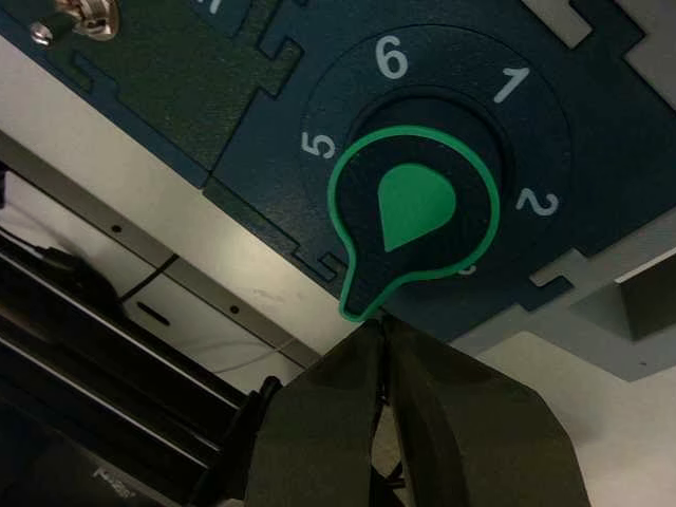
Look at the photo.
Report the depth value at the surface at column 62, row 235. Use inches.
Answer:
Its depth is about 18.6 inches.
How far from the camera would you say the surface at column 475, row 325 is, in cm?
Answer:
14.6 centimeters, roughly.
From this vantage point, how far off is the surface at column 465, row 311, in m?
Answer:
Depth: 0.144 meters.
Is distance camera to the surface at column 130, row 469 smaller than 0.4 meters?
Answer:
Yep.
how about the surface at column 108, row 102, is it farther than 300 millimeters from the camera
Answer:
Nope.
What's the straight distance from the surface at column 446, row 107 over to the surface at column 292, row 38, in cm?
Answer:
4.2 centimeters or so.
